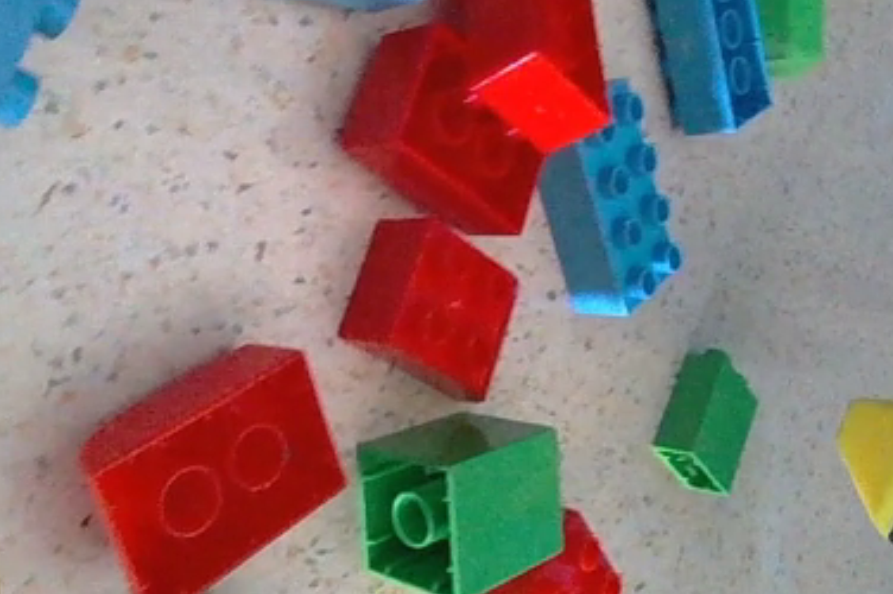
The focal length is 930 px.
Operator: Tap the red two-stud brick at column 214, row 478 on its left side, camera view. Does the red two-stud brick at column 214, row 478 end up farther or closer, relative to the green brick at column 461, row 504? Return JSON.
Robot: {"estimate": "closer"}
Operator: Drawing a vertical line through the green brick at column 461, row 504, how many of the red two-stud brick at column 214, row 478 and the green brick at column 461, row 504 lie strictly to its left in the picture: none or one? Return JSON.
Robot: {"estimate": "one"}
